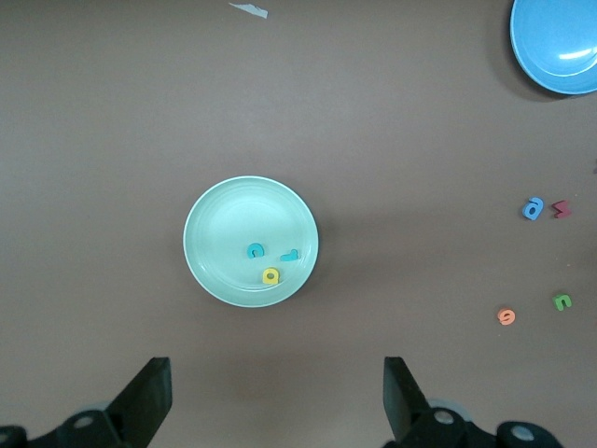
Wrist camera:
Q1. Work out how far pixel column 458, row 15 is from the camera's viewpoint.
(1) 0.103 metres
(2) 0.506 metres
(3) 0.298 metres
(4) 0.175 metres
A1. (2) 0.506 metres

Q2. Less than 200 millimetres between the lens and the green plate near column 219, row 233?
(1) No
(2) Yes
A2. (1) No

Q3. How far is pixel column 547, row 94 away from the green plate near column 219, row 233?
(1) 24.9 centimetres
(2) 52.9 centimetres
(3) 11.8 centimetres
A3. (2) 52.9 centimetres

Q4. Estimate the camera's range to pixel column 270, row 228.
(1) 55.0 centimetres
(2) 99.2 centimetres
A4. (1) 55.0 centimetres

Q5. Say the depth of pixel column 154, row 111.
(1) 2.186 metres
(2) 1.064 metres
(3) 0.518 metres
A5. (3) 0.518 metres

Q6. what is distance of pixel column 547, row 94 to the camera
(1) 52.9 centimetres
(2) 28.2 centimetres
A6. (1) 52.9 centimetres

